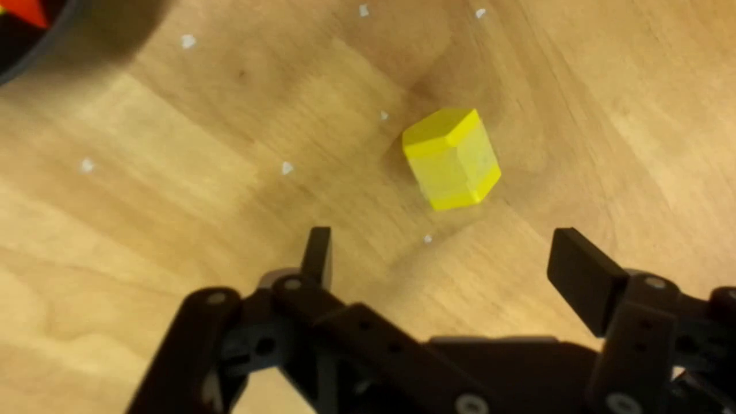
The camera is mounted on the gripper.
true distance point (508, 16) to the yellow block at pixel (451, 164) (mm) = 84
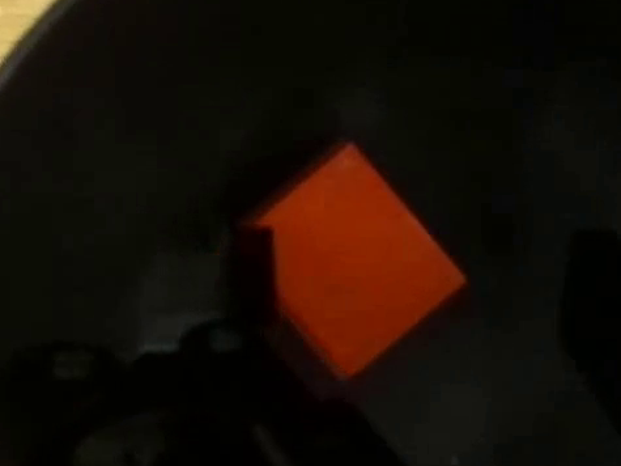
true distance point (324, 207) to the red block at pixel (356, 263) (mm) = 11
